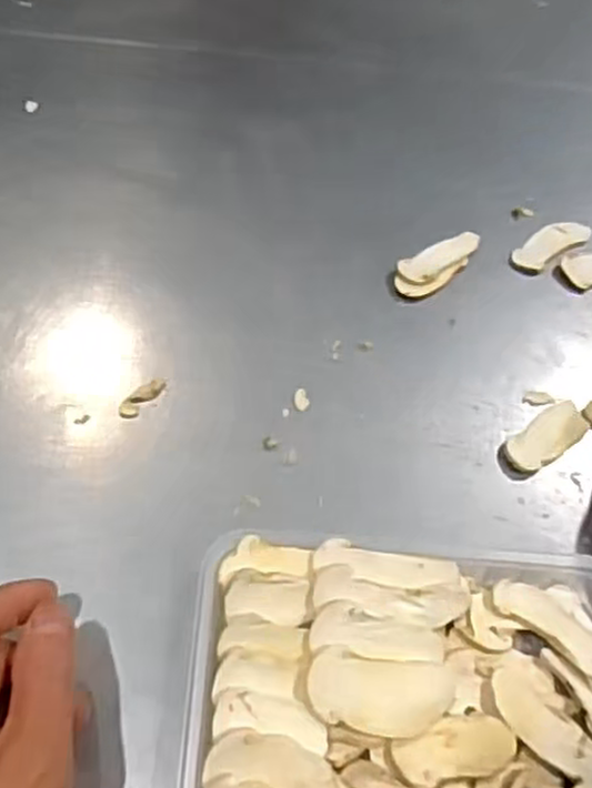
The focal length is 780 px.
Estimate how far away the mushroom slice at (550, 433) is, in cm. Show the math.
Endpoints: (509, 468), (580, 409)
Actual size ~ 4.6 cm
Size in the image = sqrt((580 - 509)**2 + (468 - 409)**2) = 92 px
Distance = focal length * actual size / size in the image = 780 * 4.6 / 92 = 39.0 cm
